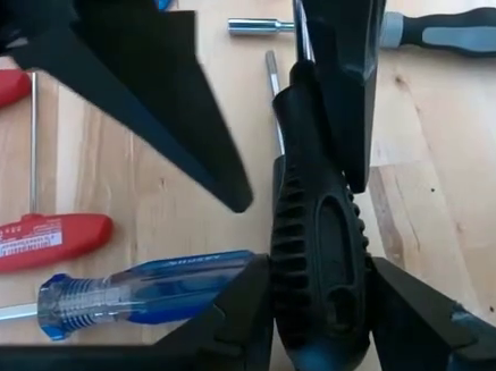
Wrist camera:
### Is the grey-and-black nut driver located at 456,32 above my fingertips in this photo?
Yes.

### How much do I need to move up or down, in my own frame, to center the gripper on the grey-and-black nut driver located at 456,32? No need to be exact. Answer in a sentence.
In the tool frame, the up-or-down offset from the tool line to the grey-and-black nut driver located at 456,32 is 3 inches up.

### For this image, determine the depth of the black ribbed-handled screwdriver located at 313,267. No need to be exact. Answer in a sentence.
From the look of it, the black ribbed-handled screwdriver located at 313,267 is 3 inches from the camera.

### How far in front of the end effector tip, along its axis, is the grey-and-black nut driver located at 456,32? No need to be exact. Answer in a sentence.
The forward distance from the fingertips along the gripper's axis to the grey-and-black nut driver located at 456,32 is 6 inches.

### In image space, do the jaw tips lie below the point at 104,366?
No.

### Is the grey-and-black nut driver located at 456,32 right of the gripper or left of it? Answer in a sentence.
Compared with the jaws, the grey-and-black nut driver located at 456,32 is off to the right.

